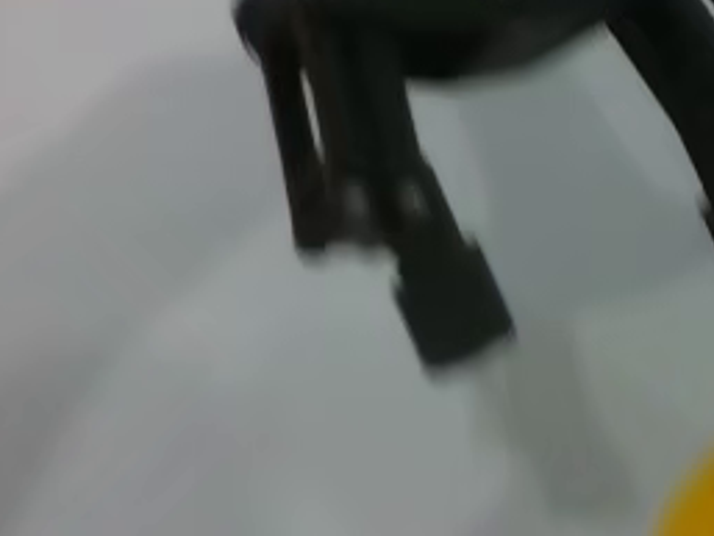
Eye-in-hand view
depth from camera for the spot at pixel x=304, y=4 0.267 meters.
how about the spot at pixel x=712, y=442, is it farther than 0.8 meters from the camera No.
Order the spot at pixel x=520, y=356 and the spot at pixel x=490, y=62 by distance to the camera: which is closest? The spot at pixel x=490, y=62.
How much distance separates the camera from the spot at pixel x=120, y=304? 0.409 meters.
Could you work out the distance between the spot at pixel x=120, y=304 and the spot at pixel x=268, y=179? 0.052 meters.
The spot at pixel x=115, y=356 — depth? 0.398 meters.
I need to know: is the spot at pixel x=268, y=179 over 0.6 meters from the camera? No.
